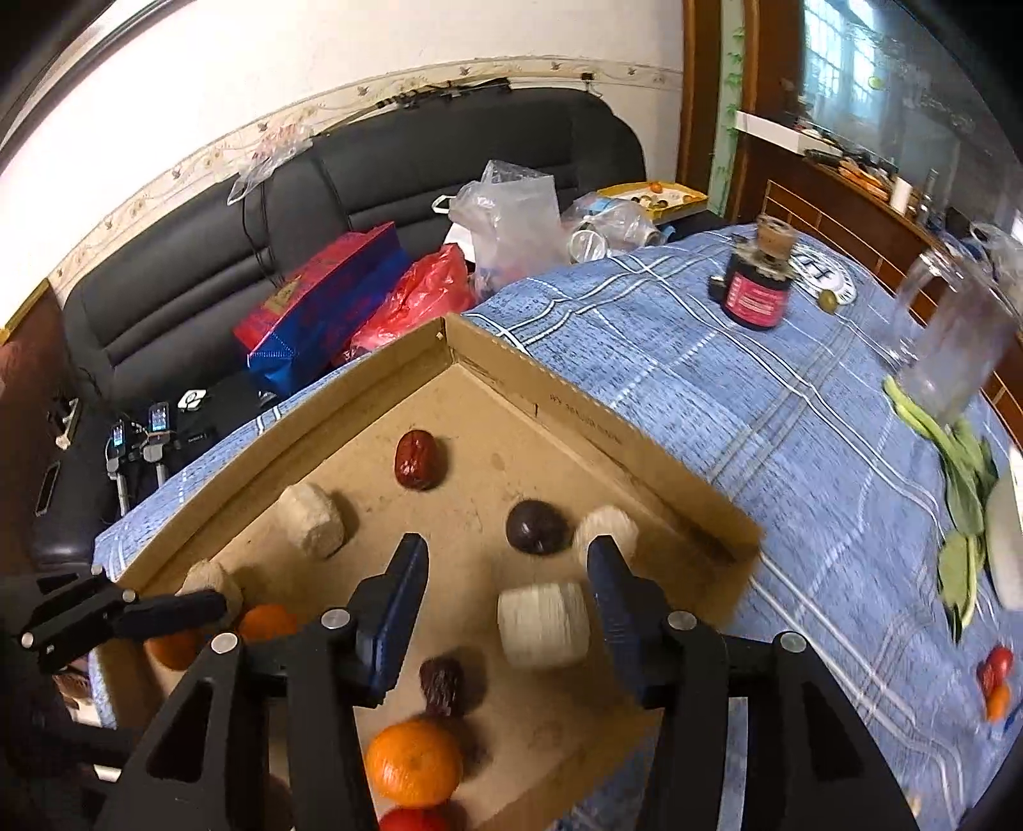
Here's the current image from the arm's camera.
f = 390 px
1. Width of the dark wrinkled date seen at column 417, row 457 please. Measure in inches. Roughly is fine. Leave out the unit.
1
